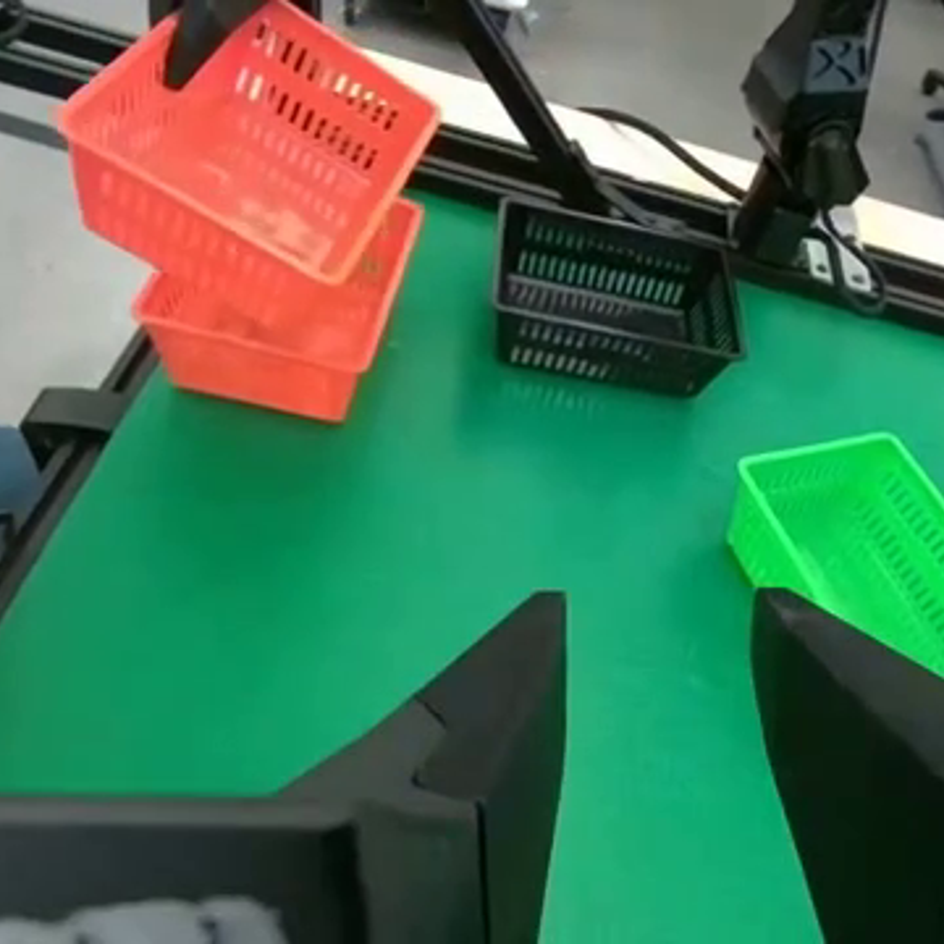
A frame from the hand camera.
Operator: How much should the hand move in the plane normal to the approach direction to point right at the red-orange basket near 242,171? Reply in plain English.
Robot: About 17.4 cm to the left and 5.1 cm up.
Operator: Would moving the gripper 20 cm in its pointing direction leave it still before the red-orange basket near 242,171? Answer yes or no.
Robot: yes
